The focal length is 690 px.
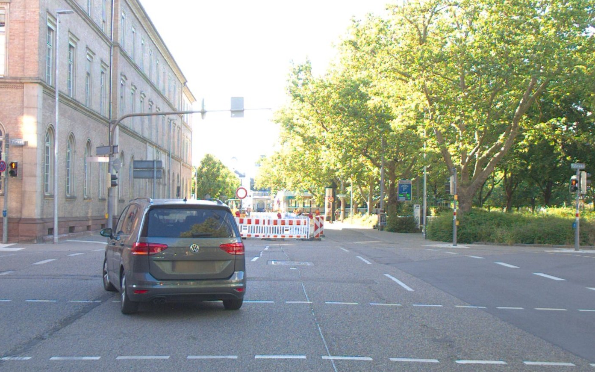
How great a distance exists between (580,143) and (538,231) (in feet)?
24.7

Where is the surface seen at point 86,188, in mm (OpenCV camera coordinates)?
(-10627, 135, 34588)

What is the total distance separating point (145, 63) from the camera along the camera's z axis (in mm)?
48370

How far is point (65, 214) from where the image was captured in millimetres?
30094

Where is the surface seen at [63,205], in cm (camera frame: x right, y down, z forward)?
(-1019, 82, 2990)

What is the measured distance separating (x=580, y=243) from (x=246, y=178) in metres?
16.0

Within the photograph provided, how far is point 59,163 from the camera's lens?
2676cm

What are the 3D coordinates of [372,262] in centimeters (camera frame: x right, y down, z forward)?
(212, 206, 1956)

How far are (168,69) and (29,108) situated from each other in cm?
3424

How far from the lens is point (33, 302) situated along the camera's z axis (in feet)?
35.6

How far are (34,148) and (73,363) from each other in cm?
2124

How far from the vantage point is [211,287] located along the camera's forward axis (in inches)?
359

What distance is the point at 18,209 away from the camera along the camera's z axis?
26272 mm

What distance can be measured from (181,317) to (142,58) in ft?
130

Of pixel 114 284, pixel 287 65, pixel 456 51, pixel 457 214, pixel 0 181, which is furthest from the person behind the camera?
pixel 287 65

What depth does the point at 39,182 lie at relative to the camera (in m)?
26.2

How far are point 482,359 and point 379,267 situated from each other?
11012mm

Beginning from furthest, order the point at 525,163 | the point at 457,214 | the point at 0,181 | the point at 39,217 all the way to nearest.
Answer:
the point at 525,163 → the point at 457,214 → the point at 0,181 → the point at 39,217

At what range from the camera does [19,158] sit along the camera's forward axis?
86.3ft

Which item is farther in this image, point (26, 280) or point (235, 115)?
point (235, 115)

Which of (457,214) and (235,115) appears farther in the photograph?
(457,214)

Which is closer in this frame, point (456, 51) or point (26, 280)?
point (26, 280)

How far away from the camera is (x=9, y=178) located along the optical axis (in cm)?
2605
